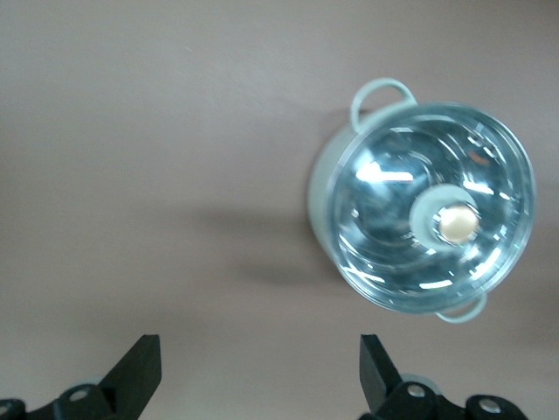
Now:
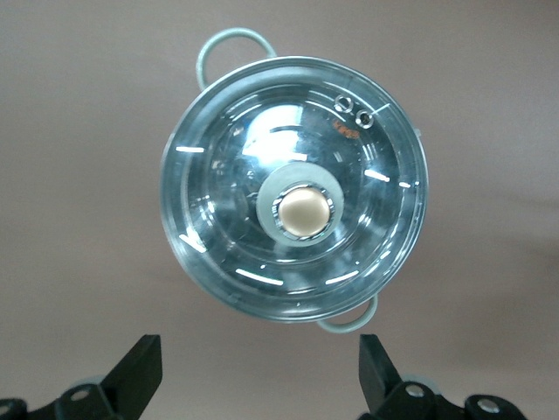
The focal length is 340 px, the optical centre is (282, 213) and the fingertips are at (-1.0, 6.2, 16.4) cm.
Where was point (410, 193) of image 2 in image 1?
[509, 204]
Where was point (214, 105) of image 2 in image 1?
[371, 138]
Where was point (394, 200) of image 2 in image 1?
[498, 210]
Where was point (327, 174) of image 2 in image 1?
[466, 193]
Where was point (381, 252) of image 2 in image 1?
[489, 254]
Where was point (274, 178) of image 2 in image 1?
[427, 196]
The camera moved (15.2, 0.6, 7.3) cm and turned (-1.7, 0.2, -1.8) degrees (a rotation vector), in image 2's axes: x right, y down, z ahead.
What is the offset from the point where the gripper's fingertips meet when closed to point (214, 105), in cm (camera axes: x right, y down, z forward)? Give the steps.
In image 1: (371, 138)
Lens distortion: small
With the camera's turn undone = (371, 138) rotated by (1.7, -0.2, 1.8) degrees = (373, 130)
Disparity in x = 373 - 214 = 159 px
Pixels from centre = 373 - 282 = 91 px
Depth = (focal length × move right - pixels from centre × move ahead) / disparity = (340 × 15.2 - 91 × 7.3) / 159 = (5168 - 664.3) / 159 = 4503.7 / 159 = 28.3 cm
Right of the camera = (x - centre x) × depth / focal length = (214 - 282) × 28.3 / 340 = -5.7 cm
Down from the camera = (y - centre y) × depth / focal length = (105 - 213) × 28.3 / 340 = -9.0 cm
Offset = (right, down, depth) - fingertips = (-5.7, -9.0, 28.3) - (-1.0, 6.2, 16.4) = (-4.7, -15.2, 11.9) cm
Between the fingers? no
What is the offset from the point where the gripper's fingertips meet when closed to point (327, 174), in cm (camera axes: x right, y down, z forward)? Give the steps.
In image 1: (466, 193)
Lens distortion: small
With the camera's turn undone = (466, 193) rotated by (1.7, -0.2, 1.8) degrees = (466, 189)
Disparity in x = 466 - 327 = 139 px
Pixels from centre = 466 - 282 = 184 px
Depth = (focal length × move right - pixels from centre × move ahead) / disparity = (340 × 15.2 - 184 × 7.3) / 139 = (5168 - 1343.2) / 139 = 3824.8 / 139 = 27.5 cm
Right of the camera = (x - centre x) × depth / focal length = (327 - 282) × 27.5 / 340 = 3.6 cm
Down from the camera = (y - centre y) × depth / focal length = (174 - 213) × 27.5 / 340 = -3.2 cm
Offset = (right, down, depth) - fingertips = (3.6, -3.2, 27.5) - (-1.0, 6.2, 16.4) = (4.6, -9.4, 11.1) cm
Between the fingers? no
